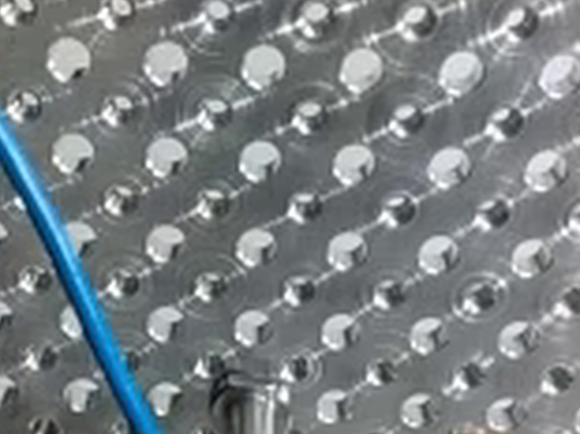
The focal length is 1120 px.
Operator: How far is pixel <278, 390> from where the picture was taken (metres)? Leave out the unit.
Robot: 0.26
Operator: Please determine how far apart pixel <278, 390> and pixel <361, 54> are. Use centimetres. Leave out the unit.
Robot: 8
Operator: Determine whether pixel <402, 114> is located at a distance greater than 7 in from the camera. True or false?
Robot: true
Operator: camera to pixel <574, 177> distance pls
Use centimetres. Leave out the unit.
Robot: 24
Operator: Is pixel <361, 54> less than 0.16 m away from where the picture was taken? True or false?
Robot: false
